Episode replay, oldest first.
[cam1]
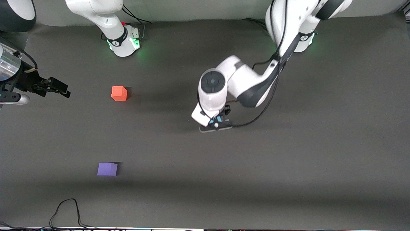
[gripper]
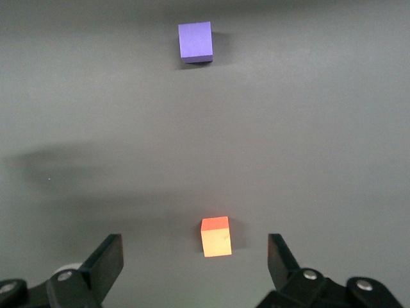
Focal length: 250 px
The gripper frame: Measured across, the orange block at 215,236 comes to 6 centimetres.
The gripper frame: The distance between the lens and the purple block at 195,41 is 47 centimetres.
